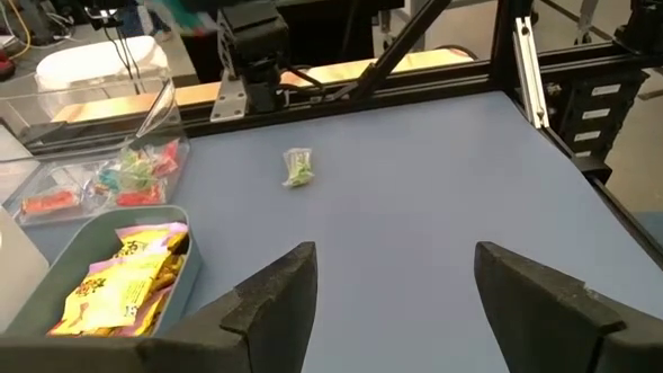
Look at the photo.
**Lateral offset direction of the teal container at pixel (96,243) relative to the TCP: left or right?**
left

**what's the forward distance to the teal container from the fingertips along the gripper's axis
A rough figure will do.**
approx. 21cm

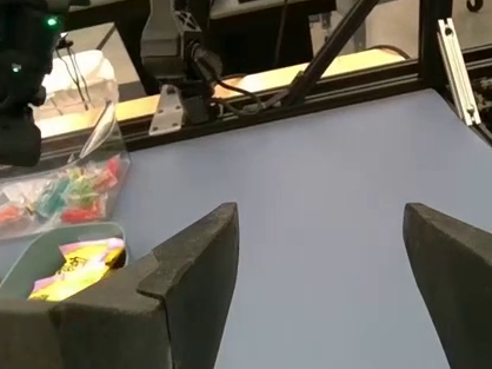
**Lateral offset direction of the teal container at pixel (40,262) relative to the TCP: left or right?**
left

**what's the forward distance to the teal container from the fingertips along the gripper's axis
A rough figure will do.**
approx. 23cm

